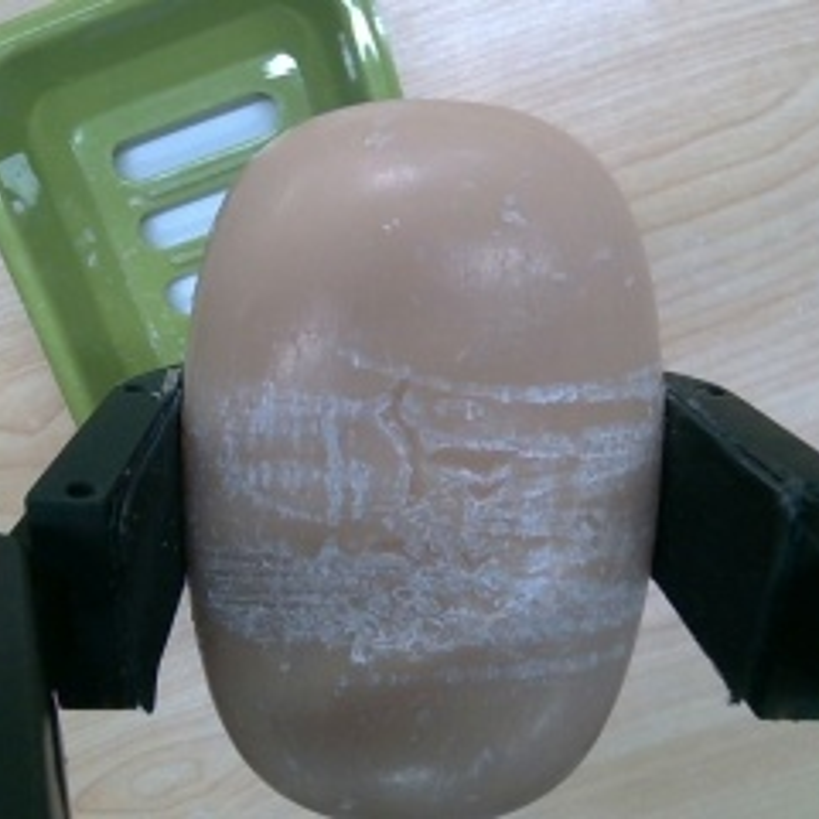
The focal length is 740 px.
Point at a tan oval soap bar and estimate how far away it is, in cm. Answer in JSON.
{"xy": [421, 411], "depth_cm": 6.9}
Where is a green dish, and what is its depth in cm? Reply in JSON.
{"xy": [90, 80], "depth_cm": 17.2}
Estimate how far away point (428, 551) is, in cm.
7.2
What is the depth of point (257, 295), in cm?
7.1
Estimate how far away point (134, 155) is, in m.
0.182
